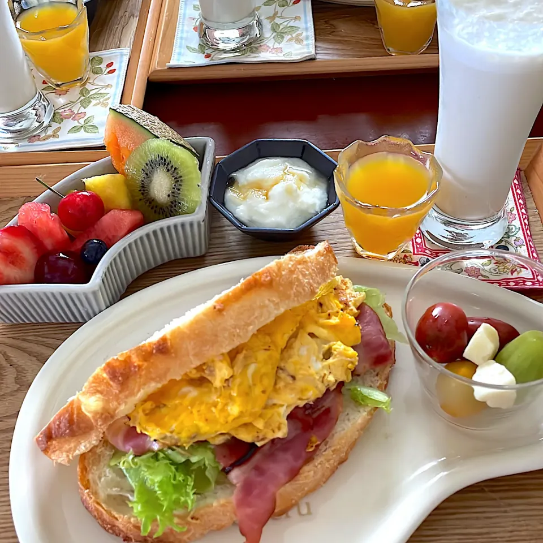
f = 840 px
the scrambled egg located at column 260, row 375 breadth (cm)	5.1
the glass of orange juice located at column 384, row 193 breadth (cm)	6.1
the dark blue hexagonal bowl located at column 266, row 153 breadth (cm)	7.9
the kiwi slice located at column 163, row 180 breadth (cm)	4.6
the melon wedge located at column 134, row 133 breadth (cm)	4.3
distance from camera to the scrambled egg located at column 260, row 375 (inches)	16.7
